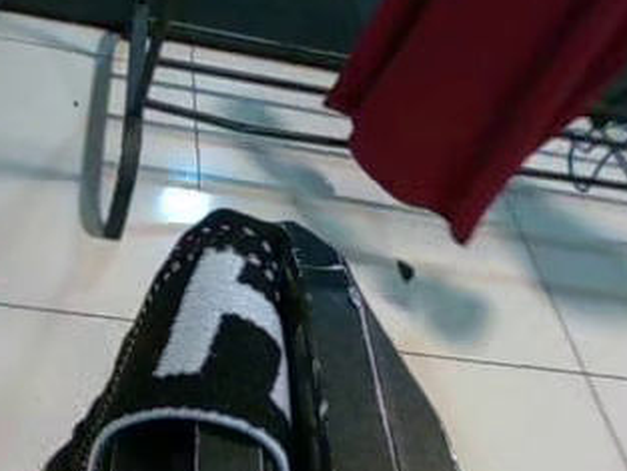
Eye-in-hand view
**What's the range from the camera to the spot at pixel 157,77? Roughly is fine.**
133 cm

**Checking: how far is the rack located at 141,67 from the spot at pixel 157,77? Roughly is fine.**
23 cm

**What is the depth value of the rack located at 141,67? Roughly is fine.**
111 cm

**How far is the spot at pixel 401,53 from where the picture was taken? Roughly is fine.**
109 cm

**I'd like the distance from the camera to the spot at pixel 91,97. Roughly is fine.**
124 cm

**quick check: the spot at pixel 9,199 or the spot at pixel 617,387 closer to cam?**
the spot at pixel 9,199

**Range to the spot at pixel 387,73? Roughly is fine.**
111 cm

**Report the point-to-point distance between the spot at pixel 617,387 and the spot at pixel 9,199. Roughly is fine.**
89 cm

